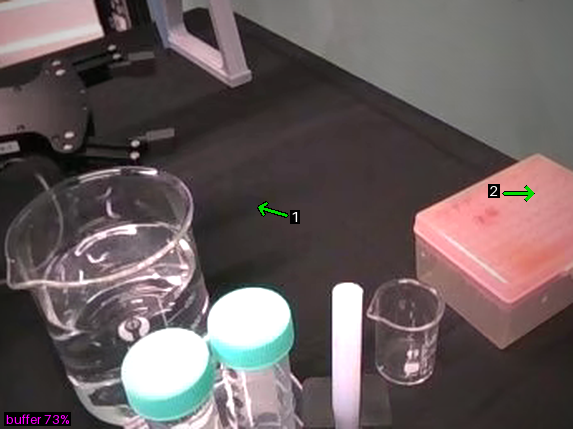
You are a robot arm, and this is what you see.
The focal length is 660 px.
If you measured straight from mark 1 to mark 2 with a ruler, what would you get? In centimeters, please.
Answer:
21.3
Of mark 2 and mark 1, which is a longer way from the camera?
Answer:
mark 1
